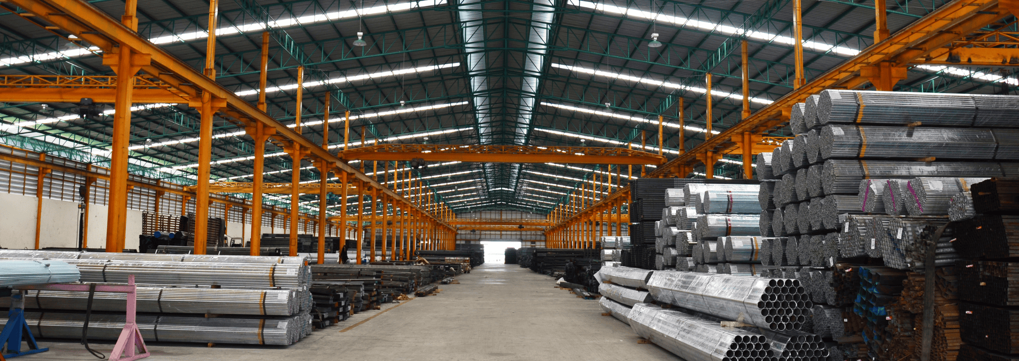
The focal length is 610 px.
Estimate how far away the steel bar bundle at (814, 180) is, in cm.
685.2
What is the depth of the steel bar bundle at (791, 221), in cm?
735.5
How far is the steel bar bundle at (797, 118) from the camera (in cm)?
743.4
